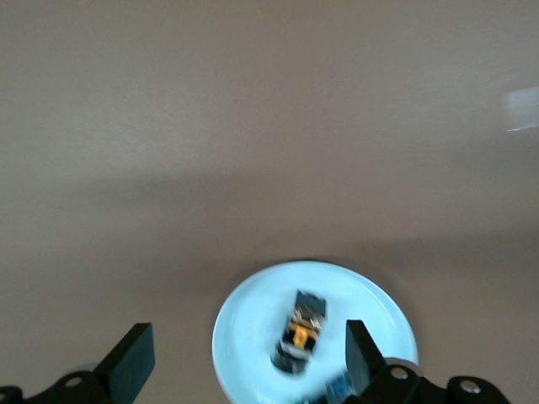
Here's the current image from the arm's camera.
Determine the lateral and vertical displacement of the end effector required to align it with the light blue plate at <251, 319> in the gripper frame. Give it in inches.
Left: 0.4 in / down: 2.5 in.
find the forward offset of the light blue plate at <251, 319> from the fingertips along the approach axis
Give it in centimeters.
14.9 cm.
